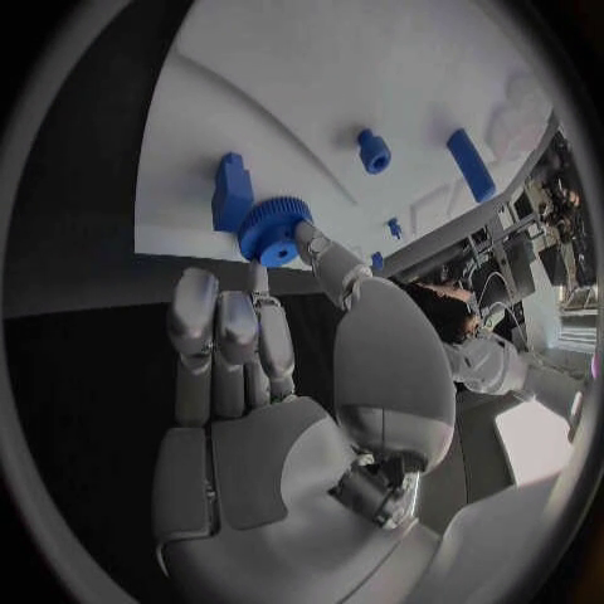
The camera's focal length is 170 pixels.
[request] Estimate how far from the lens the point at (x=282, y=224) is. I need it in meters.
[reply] The point at (x=282, y=224) sits about 0.115 meters away.
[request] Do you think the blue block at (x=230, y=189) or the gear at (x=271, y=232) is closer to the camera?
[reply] The blue block sits closer.
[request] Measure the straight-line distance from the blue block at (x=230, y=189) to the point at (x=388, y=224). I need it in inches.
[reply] It comes to 7.6 inches.
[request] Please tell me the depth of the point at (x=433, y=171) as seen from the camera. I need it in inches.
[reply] Somewhere near 4.1 inches.
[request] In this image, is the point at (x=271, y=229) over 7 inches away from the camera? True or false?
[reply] False
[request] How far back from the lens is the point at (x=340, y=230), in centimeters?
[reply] Its depth is about 17.5 centimeters.
